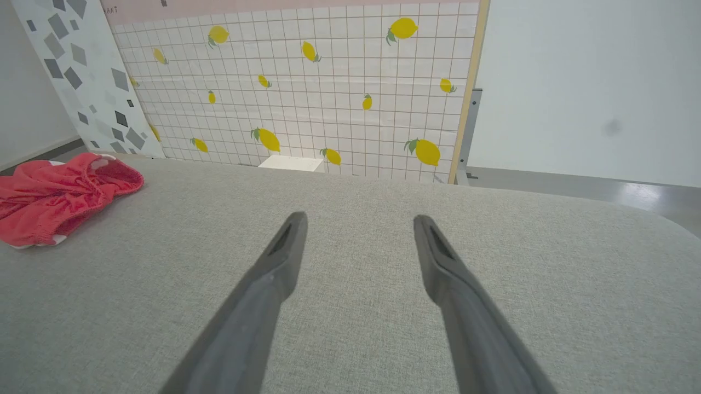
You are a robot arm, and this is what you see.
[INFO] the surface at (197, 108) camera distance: 102.4 centimeters
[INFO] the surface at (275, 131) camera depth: 99.0 centimeters
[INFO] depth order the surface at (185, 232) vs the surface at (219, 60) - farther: The surface at (219, 60)
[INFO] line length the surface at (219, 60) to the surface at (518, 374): 108.3 centimeters
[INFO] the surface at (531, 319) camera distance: 22.2 centimeters
